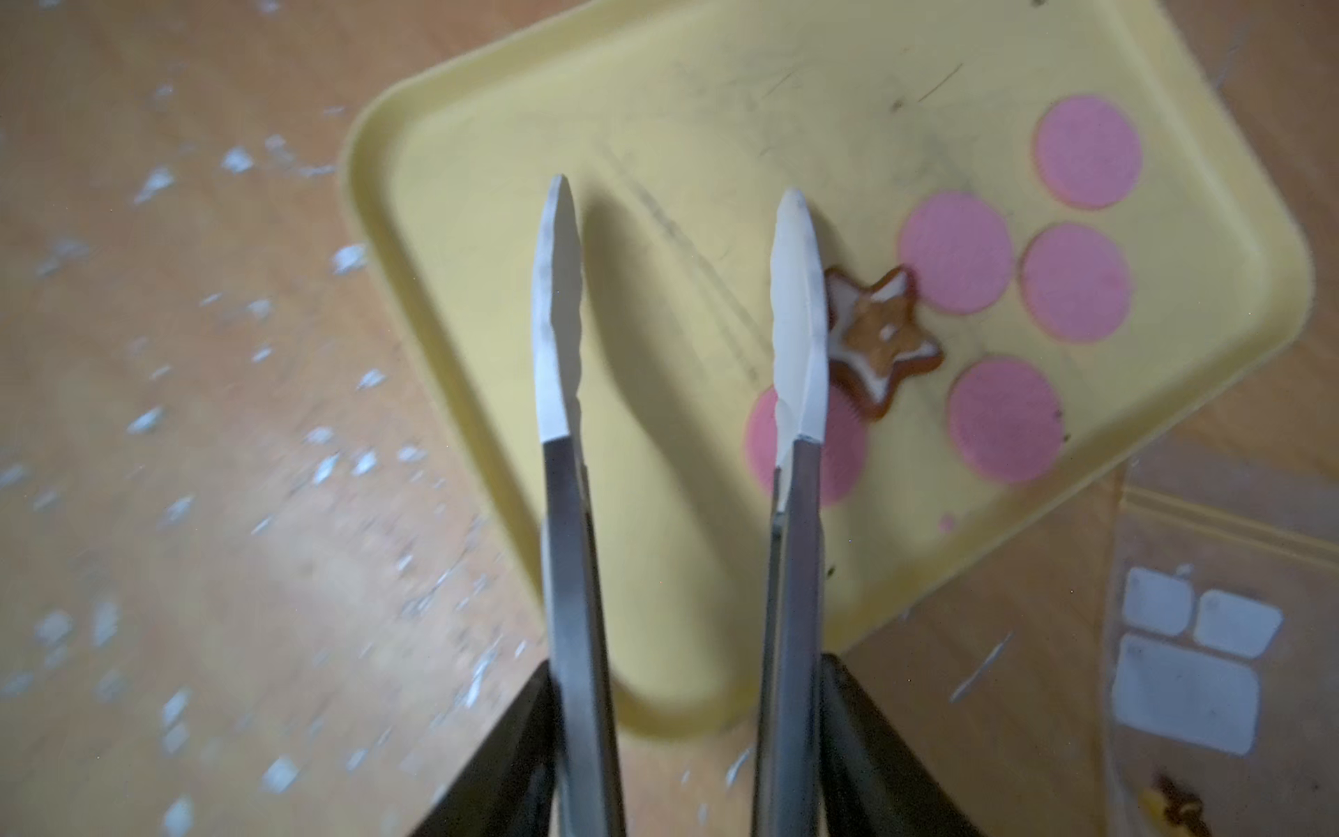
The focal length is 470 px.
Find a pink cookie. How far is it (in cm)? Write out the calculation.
Position in the image: (1085, 146)
Endpoints: (1051, 108), (1123, 198)
Size in the image = √((1123 - 1051)² + (198 - 108)²) = 115 px
Real size ≈ 4.4 cm
Distance from the camera = focal length · real size / size in the image = 470 · 4.4 / 115 = 18.0 cm
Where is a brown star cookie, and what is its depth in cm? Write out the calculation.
Position in the image: (881, 350)
Endpoints: (883, 277), (888, 409)
Size in the image = √((888 - 883)² + (409 - 277)²) = 132 px
Real size ≈ 4.4 cm
Distance from the camera = focal length · real size / size in the image = 470 · 4.4 / 132 = 15.7 cm
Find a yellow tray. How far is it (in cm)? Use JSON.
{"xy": [690, 106], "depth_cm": 17.4}
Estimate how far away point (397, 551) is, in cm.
15.1
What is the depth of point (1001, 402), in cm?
17.0
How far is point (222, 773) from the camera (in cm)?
14.0
